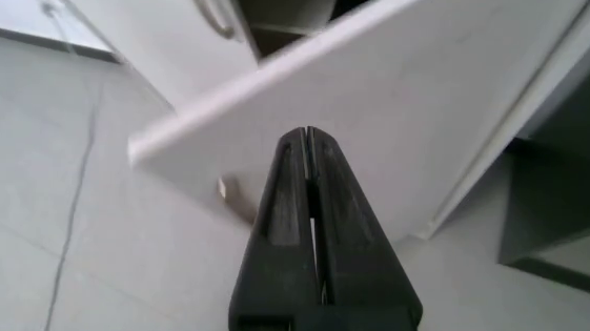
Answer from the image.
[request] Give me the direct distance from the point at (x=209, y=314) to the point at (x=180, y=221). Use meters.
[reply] The distance is about 0.303 m.
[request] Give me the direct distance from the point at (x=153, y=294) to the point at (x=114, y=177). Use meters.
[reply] The distance is about 0.447 m.
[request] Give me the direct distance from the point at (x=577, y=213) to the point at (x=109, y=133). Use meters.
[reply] The distance is about 1.369 m.
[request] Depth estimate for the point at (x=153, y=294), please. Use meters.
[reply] I'd estimate 1.059 m.
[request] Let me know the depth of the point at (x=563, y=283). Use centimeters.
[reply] I'd estimate 83.5 cm.
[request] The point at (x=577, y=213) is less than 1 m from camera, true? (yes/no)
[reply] Yes
